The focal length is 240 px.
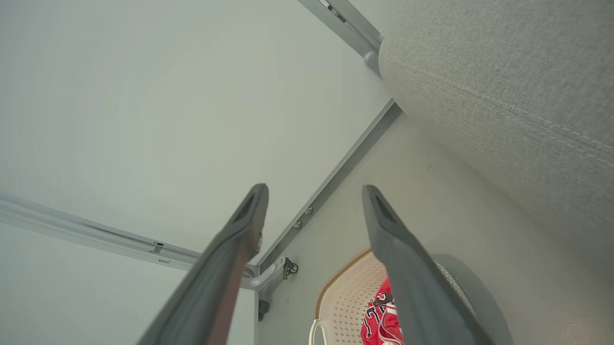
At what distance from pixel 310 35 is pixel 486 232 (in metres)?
0.61

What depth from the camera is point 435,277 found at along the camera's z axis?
0.210ft

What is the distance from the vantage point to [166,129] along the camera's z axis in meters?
0.69

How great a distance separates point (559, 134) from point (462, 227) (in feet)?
1.26

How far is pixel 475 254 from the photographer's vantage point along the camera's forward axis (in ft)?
1.44

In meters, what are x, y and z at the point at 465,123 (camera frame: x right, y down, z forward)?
(0.166, -0.052, 0.243)

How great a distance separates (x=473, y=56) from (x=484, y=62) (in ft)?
0.05

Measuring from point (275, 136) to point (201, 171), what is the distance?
273 millimetres

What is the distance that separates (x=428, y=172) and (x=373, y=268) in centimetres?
28.6

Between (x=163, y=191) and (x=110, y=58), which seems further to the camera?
(x=163, y=191)

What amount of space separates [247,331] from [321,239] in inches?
15.87

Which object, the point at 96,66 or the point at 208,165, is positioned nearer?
the point at 96,66

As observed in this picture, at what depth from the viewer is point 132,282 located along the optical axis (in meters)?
0.71

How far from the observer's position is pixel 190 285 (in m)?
0.06

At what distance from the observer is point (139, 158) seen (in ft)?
2.36

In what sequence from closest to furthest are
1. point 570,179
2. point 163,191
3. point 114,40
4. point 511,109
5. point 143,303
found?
point 570,179
point 511,109
point 114,40
point 143,303
point 163,191

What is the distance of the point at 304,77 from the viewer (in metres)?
0.67

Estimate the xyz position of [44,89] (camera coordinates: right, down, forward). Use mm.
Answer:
(-678, -217, 573)

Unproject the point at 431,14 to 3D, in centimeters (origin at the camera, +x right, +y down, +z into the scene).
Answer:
(15.7, -19.8, 28.6)

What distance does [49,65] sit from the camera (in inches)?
21.58

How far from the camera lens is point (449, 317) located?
0.180 ft

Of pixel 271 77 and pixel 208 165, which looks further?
pixel 208 165

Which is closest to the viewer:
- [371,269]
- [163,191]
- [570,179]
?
[570,179]
